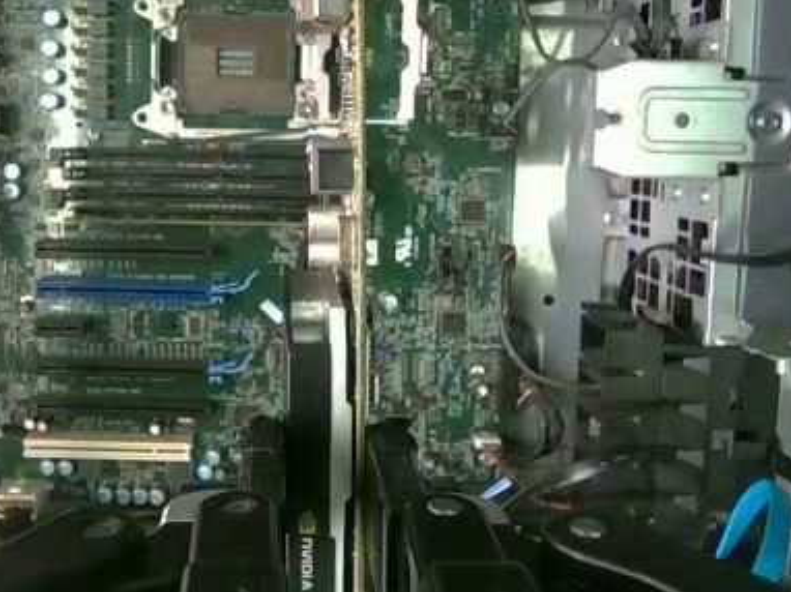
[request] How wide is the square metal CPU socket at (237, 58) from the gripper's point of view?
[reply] 5.6 cm
